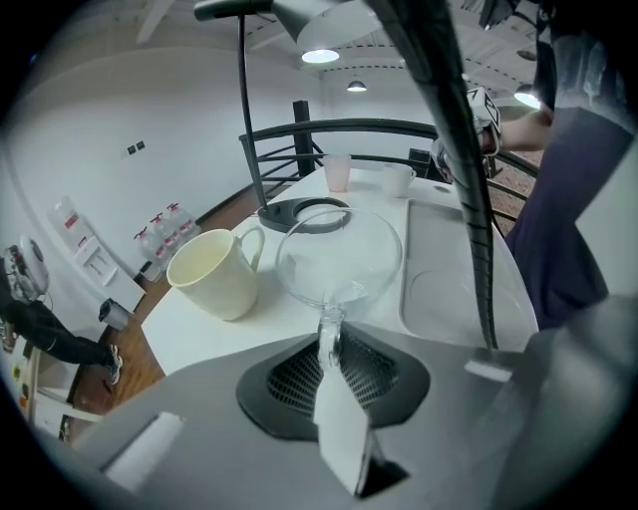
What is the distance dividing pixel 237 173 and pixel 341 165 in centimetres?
254.0

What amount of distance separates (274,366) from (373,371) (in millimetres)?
53

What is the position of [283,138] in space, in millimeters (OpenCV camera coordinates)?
(-740, -2170, 2419)

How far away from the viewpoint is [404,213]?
326mm

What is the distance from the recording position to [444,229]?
0.845 feet

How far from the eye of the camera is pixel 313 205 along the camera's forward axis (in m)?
0.368

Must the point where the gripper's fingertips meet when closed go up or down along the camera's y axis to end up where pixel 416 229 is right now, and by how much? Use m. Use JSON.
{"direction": "up", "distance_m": 0.097}

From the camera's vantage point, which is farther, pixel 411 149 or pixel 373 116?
pixel 373 116

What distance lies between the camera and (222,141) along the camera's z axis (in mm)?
1701

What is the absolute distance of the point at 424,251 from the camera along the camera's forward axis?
217 mm

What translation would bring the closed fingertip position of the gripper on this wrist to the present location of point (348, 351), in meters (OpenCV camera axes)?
(0.010, 0.014, -0.019)

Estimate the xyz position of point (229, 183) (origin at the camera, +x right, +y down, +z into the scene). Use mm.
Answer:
(-1505, -1121, 2094)

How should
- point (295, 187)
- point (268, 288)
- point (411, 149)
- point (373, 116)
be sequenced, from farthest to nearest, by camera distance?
point (373, 116)
point (411, 149)
point (295, 187)
point (268, 288)

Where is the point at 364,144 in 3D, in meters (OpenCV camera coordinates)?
(0.915, -2.363, 2.821)

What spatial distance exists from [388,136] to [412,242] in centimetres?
353.3

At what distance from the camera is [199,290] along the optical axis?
119 mm

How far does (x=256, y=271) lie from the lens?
0.745 feet

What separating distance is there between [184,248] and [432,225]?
419 mm

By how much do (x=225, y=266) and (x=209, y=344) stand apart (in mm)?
111

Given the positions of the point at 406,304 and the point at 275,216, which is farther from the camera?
the point at 275,216

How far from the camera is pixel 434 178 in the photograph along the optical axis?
717mm

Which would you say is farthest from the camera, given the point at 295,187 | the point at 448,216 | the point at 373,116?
the point at 373,116

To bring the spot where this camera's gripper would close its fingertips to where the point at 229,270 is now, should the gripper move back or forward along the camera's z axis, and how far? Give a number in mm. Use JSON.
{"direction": "forward", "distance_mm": 31}

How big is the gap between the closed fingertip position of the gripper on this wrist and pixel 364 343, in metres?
0.036

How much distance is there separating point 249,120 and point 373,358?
0.355 meters

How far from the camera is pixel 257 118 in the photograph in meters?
1.955
